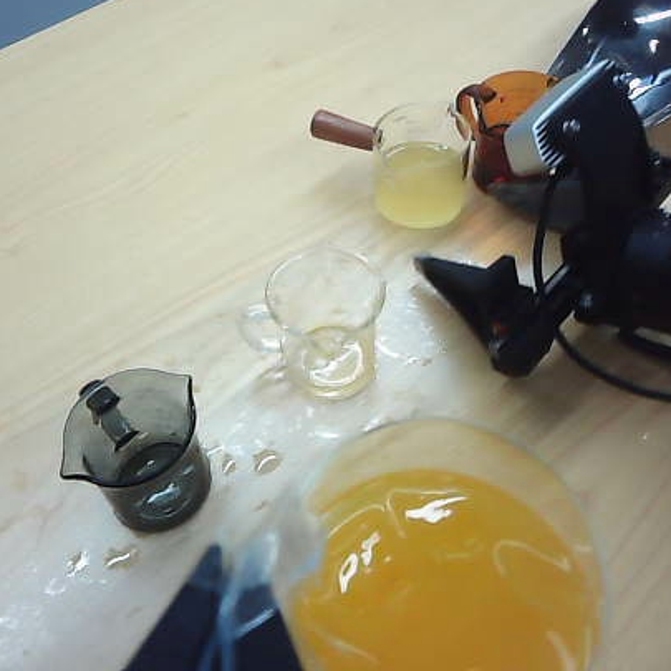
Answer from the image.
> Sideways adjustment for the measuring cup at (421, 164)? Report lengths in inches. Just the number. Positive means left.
-3.1
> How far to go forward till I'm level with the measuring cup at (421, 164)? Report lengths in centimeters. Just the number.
37.0
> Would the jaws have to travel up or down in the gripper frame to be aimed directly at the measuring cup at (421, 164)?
down
